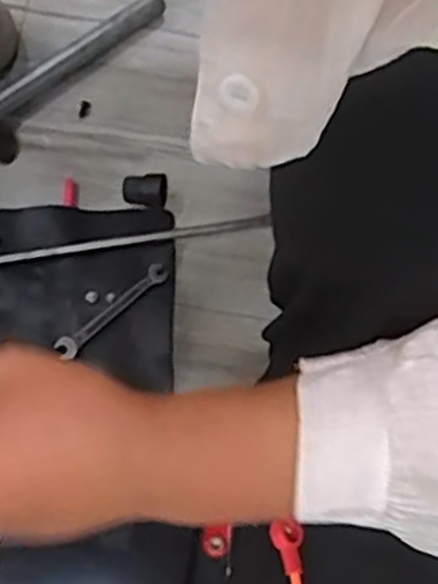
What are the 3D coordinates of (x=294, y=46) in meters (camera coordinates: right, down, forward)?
(0.020, -0.067, 0.235)

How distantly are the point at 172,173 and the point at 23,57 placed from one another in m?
0.187

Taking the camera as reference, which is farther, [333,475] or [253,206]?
[253,206]

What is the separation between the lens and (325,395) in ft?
0.963

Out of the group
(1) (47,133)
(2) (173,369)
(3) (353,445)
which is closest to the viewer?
(3) (353,445)

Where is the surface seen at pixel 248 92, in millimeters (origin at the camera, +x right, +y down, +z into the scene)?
(8, -58, 248)

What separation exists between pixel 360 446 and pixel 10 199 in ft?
1.759

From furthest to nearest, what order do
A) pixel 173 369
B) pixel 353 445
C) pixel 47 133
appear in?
1. pixel 47 133
2. pixel 173 369
3. pixel 353 445

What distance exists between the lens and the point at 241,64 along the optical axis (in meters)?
0.244

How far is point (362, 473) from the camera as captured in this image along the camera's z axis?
286mm

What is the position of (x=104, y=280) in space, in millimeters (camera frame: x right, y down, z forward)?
(-102, -9, 701)

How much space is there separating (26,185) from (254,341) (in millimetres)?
260

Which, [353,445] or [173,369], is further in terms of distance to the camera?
[173,369]

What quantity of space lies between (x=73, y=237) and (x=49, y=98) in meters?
0.138

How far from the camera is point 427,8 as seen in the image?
21.2 centimetres

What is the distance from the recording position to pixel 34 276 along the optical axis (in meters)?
0.702

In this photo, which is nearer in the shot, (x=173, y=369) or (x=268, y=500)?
(x=268, y=500)

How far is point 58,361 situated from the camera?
0.305 metres

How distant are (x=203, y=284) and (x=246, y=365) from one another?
0.109 metres

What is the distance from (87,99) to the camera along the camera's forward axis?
76.8cm

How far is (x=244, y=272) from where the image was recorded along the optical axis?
737 millimetres

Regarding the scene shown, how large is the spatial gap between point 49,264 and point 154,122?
0.176 meters

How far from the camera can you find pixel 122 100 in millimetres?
776
